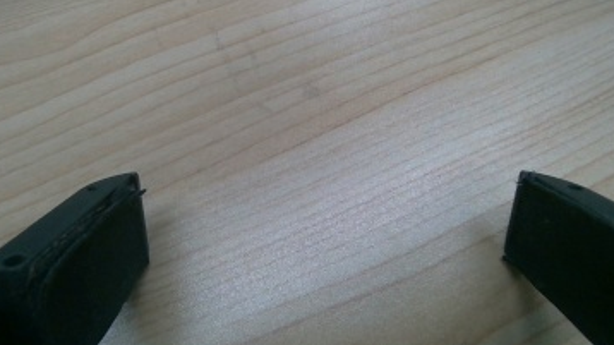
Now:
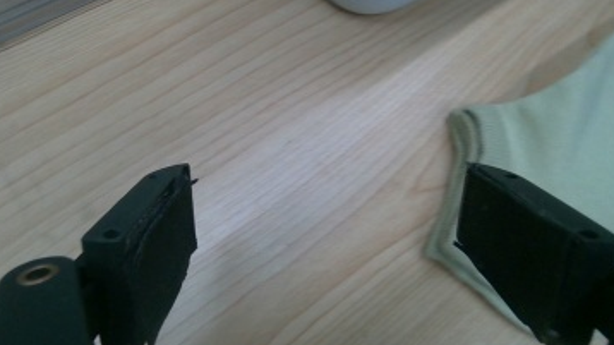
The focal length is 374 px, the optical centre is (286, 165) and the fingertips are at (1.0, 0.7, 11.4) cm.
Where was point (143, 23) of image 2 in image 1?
out of view
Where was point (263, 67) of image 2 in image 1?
out of view
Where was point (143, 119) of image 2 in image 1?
[375, 6]
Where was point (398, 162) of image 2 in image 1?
out of view
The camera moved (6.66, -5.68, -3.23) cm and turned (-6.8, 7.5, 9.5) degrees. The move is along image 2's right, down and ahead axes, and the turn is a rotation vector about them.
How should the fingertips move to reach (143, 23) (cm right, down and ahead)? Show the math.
Same point in image 1: out of view, so can't triangulate
Depth ~ 18.0 cm
Right of the camera = (x - centre x) * depth / focal length = (143 - 286) * 18.0 / 374 = -6.9 cm
Down from the camera = (y - centre y) * depth / focal length = (23 - 165) * 18.0 / 374 = -6.8 cm
From the fingertips = (right, down, depth) - fingertips = (-6.9, -6.8, 18.0) - (1.0, 0.7, 11.4) = (-7.9, -7.5, 6.6) cm
Would closing now pinch that exact spot? no
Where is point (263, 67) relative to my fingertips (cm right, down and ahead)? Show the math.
Same point in image 1: out of view, so can't triangulate
Depth ~ 17.5 cm
Right of the camera = (x - centre x) * depth / focal length = (263 - 286) * 17.5 / 374 = -1.1 cm
Down from the camera = (y - centre y) * depth / focal length = (67 - 165) * 17.5 / 374 = -4.6 cm
From the fingertips = (right, down, depth) - fingertips = (-1.1, -4.6, 17.5) - (1.0, 0.7, 11.4) = (-2.1, -5.3, 6.1) cm
Would closing now pinch that exact spot? no
